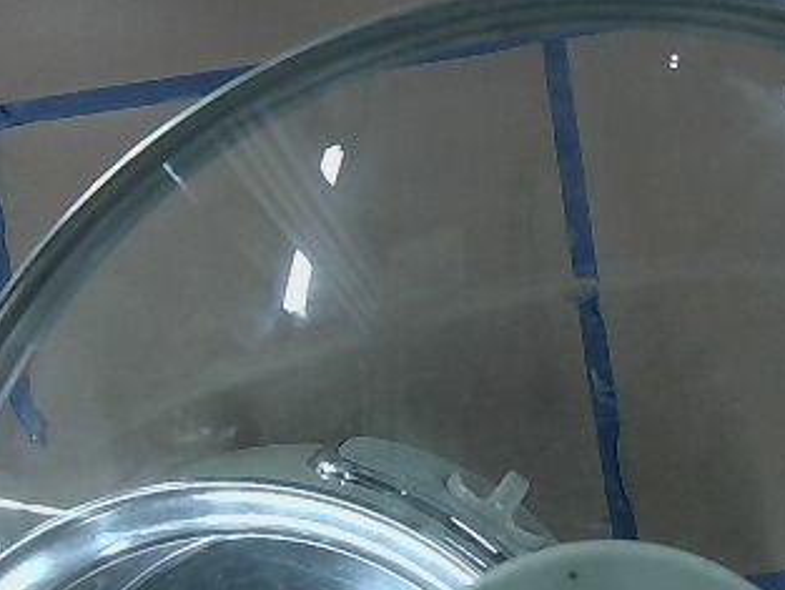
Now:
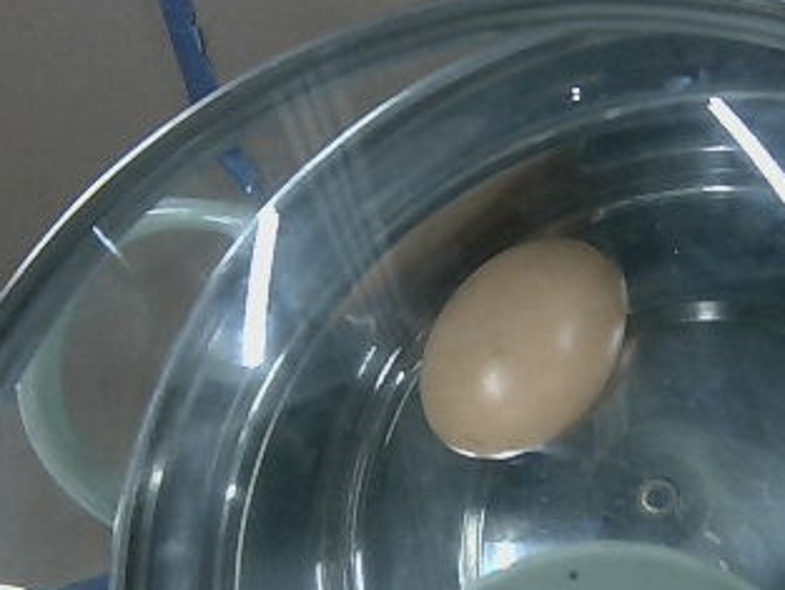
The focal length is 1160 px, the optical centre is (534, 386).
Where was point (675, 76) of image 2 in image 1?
hidden
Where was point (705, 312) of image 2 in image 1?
out of view
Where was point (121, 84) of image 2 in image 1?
out of view
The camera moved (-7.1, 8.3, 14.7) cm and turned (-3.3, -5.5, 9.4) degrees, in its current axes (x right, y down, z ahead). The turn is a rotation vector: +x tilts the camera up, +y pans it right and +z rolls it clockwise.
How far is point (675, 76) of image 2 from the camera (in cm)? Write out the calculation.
In image 1: hidden, so can't triangulate
Depth by eye: about 21.5 cm
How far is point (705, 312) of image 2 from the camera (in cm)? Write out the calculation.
In image 1: out of view, so can't triangulate
Depth by eye: about 28.1 cm
